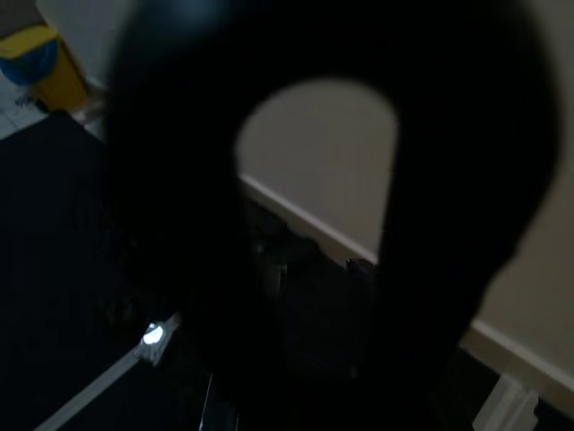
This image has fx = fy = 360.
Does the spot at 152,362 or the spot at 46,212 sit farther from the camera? the spot at 46,212
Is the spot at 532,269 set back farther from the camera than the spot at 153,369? no
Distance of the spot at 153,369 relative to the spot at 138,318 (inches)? 4.6 inches
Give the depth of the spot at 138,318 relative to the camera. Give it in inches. 30.5 inches
